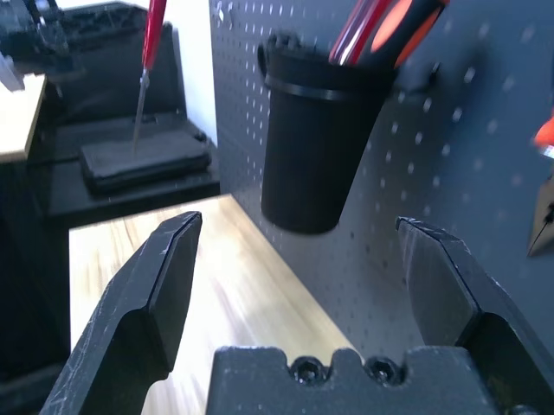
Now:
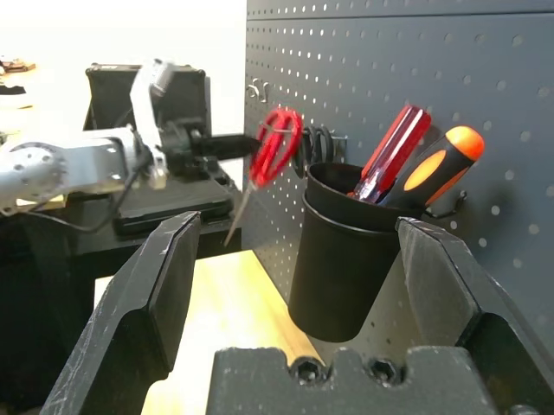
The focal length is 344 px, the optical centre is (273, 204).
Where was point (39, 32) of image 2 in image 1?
out of view
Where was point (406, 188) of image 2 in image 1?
[374, 46]
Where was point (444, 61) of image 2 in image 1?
out of view
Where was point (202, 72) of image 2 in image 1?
[169, 24]
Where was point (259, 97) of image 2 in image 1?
[225, 23]
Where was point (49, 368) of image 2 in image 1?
[35, 334]
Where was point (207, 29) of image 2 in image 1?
out of view
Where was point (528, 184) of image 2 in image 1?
[503, 33]
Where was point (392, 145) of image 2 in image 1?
[360, 19]
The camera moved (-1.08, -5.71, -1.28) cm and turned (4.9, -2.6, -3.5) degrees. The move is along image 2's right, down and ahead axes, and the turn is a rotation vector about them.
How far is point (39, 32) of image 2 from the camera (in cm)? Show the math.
Match in image 1: out of view, so can't triangulate
Depth by eye ~ 135.5 cm
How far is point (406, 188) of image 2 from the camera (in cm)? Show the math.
Match in image 1: (374, 46)
Lens distortion: small
Corrected for the turn = (374, 46) rotated by (-4.9, 2.6, 3.5) degrees = (396, 85)
Disparity in y = 85 - 188 = -103 px
Pixels from centre = 85 - 204 = -119 px
Depth = (focal length * move down - pixels from centre * move ahead) / disparity = (344 * (-5.71) - (-119) * (-1.28)) / (-103) = (-1964.24 - 152.32) / (-103) = -2116.56 / (-103) = 20.5 cm
